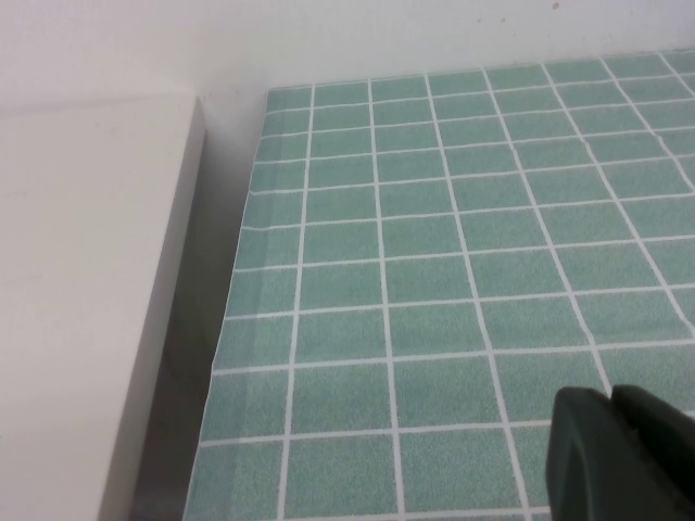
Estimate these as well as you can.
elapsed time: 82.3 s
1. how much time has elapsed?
82.3 s have elapsed.
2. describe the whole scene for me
A green surface with a grid of white lines fills most of the view, with no objects sitting on it. A plain white ledge or panel runs along the left side and a white surface is behind at the top. Dark gripper fingers poke in at the bottom right corner.
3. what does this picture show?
An empty green surface marked with a white grid, with white surfaces at the left and back and a dark gripper tip at the lower right.
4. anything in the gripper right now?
No, nothing visible.
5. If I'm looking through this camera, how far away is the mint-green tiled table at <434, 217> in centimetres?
41.2 cm
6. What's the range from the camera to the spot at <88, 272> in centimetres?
37.9 cm
